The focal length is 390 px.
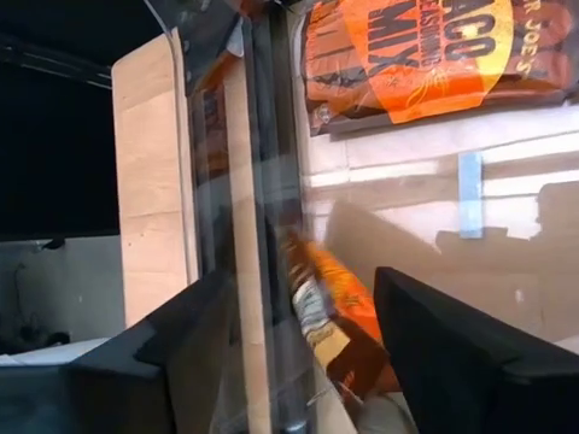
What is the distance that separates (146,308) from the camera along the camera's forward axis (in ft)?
1.041

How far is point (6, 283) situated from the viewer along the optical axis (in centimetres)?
200.2

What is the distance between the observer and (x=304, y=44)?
213mm

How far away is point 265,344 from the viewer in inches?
8.84

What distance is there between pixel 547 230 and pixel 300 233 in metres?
0.115

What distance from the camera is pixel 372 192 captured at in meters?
0.205

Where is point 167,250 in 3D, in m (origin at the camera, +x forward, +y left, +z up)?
(0.296, 0.095, -0.026)

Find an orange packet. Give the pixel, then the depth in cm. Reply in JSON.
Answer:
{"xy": [337, 320], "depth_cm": 17.3}

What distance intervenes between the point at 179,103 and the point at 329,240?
0.165 m

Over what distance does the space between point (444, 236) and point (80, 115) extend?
0.870 metres

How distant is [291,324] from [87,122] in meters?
0.825

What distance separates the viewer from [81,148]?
0.875 metres

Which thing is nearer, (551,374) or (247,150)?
(551,374)

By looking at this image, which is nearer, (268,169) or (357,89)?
(357,89)

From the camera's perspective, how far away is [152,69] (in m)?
0.318

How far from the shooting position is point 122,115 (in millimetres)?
345

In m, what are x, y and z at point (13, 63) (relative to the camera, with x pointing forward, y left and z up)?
(0.694, 0.517, 0.289)

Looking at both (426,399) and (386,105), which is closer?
(426,399)
